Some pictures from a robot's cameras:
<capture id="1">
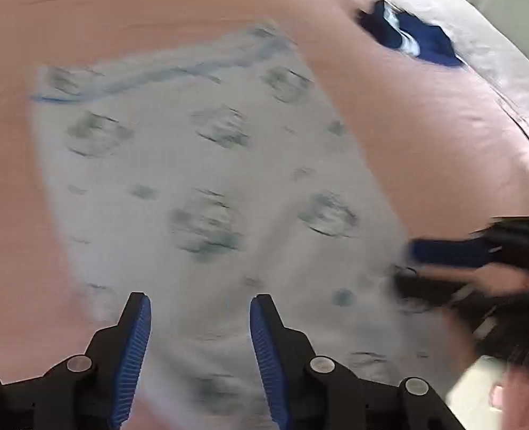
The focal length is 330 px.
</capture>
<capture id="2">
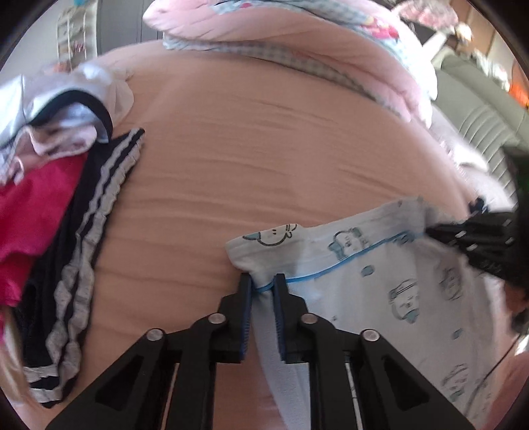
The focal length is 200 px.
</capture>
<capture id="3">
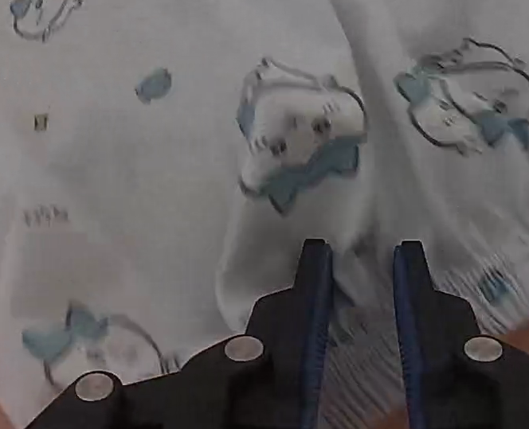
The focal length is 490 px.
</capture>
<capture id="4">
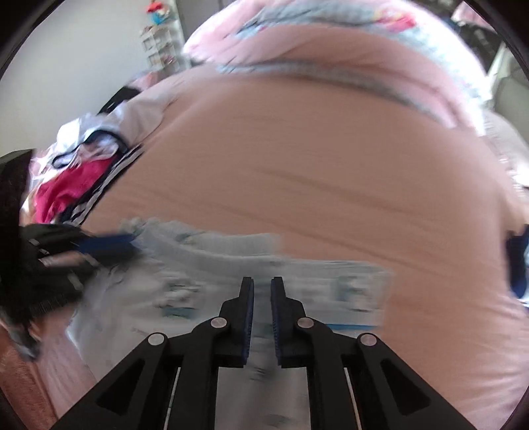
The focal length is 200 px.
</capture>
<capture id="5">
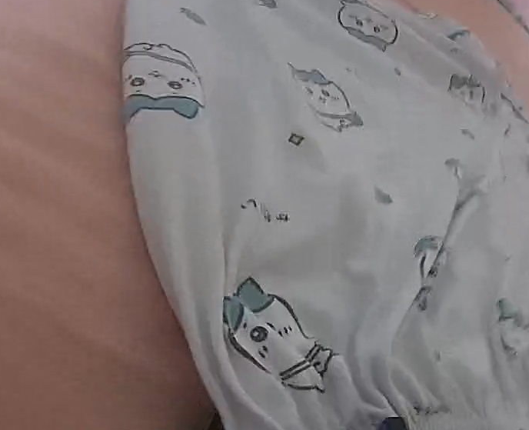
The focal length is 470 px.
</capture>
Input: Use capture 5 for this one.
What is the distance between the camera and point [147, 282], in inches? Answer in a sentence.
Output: It's 5.2 inches away.
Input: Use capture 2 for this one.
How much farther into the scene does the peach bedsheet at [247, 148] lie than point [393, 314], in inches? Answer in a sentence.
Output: That's about 2.6 inches.
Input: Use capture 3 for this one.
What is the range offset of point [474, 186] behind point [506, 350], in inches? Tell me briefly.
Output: Something like 2.1 inches.
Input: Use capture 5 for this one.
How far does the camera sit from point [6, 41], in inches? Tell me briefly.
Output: Roughly 5.9 inches from the viewpoint.
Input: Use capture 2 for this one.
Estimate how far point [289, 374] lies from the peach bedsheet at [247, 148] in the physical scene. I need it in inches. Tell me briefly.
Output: Around 7.3 inches, point to point.
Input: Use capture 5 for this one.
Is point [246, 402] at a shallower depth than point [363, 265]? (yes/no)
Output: Yes
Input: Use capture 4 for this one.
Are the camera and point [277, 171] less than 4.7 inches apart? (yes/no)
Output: No
